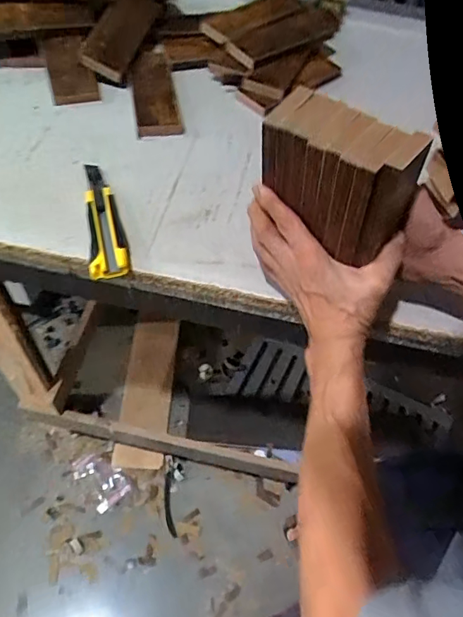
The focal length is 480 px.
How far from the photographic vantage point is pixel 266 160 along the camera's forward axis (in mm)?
418

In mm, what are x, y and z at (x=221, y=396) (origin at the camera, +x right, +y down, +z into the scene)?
(-28, 236, 1290)

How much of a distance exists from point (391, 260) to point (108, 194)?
0.324m

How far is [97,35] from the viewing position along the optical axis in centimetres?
68.9

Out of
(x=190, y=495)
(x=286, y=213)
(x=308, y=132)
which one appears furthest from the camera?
(x=190, y=495)

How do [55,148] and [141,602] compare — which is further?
[141,602]

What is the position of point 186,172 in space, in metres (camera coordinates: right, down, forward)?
(-0.054, -0.165, 0.584)

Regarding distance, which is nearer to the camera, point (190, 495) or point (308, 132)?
point (308, 132)

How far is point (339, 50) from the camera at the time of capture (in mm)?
823

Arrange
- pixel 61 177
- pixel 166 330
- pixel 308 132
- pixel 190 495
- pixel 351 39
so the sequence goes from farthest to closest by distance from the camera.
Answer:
pixel 166 330
pixel 190 495
pixel 351 39
pixel 61 177
pixel 308 132

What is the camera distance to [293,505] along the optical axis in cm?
115.8

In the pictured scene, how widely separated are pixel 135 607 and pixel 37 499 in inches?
12.80

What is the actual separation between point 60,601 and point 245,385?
0.644m

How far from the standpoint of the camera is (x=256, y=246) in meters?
0.477

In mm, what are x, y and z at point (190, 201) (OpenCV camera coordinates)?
(-48, -127, 567)

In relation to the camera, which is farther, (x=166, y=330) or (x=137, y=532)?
(x=166, y=330)

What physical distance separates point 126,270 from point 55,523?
0.835 meters

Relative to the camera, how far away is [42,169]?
57.4 cm

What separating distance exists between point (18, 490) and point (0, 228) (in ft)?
2.772

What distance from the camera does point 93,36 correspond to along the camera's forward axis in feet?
2.236

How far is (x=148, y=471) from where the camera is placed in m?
1.159

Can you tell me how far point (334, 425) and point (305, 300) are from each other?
0.373ft

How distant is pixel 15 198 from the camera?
0.544 meters
